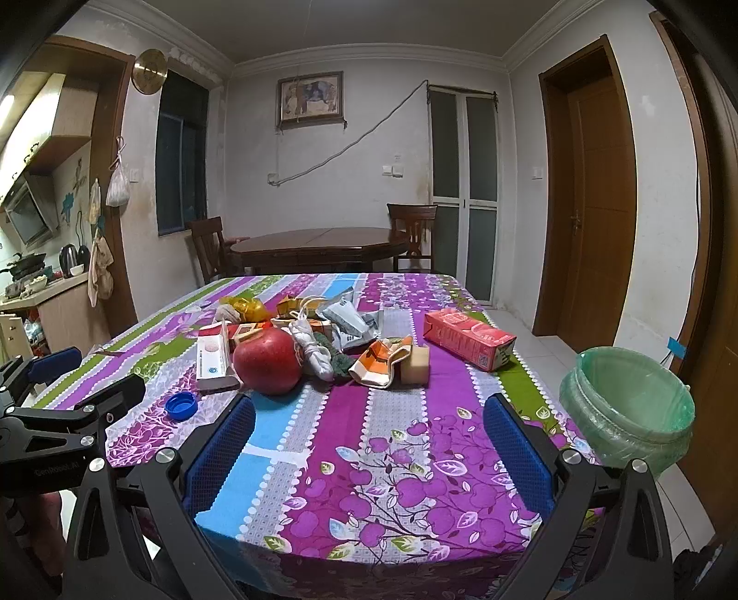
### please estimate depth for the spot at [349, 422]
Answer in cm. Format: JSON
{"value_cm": 26.0}

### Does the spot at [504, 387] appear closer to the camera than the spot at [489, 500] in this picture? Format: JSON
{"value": false}

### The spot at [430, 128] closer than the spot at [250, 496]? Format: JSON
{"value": false}

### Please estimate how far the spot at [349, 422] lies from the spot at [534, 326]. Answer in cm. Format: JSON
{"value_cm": 223.4}

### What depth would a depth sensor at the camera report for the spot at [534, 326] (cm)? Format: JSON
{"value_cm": 203.3}

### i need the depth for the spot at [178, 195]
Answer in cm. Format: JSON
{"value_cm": 169.2}

